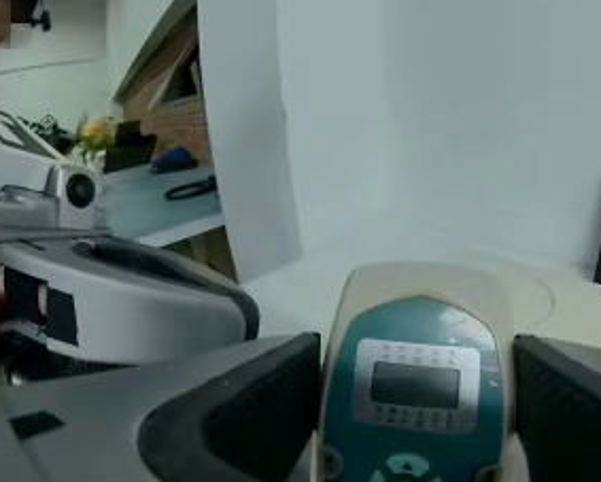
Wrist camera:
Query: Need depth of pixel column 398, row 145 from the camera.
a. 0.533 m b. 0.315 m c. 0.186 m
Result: a
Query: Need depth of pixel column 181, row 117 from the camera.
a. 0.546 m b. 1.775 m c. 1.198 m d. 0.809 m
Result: b
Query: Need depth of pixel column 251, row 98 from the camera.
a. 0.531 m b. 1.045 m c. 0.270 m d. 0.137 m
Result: a
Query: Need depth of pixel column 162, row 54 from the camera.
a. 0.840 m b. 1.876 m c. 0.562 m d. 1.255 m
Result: b
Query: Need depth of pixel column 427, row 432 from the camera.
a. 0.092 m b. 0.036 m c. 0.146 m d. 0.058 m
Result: a
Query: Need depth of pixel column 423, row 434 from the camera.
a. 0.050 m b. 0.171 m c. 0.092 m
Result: c
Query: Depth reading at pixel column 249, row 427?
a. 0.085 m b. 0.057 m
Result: a
